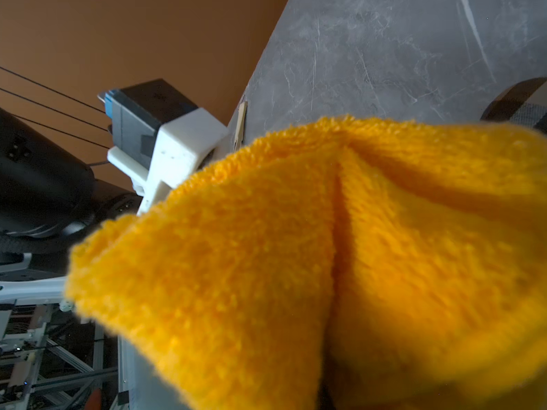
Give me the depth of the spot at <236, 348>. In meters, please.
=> 0.049
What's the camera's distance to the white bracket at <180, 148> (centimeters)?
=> 10.9
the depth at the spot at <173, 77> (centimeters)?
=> 56.6
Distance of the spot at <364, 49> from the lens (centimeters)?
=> 34.6
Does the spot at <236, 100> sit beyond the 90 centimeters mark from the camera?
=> No
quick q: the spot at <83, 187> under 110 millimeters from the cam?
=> No
